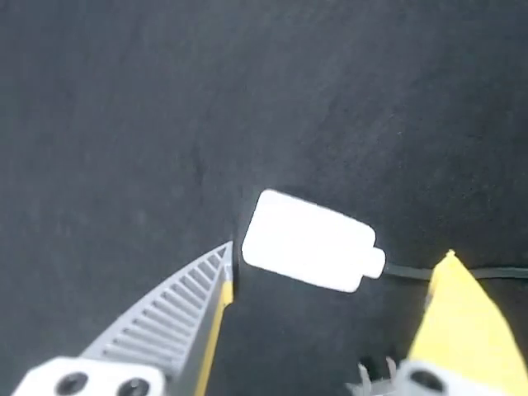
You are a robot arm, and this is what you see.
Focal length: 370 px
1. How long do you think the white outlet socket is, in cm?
6.1
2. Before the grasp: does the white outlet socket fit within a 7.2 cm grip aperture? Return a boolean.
true
